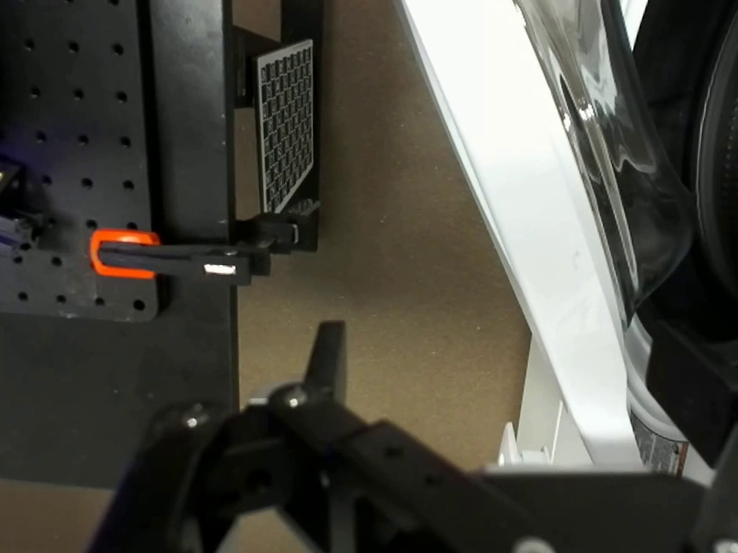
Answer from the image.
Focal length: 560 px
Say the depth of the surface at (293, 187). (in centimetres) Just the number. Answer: 83.0
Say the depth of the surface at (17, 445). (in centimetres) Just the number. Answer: 42.4
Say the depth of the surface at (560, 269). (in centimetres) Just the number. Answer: 29.5
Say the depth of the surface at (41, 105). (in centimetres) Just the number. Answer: 33.7
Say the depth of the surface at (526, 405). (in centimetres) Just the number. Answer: 104.6
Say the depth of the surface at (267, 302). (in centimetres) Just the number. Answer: 119.2
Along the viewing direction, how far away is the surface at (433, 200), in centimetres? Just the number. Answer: 107.8
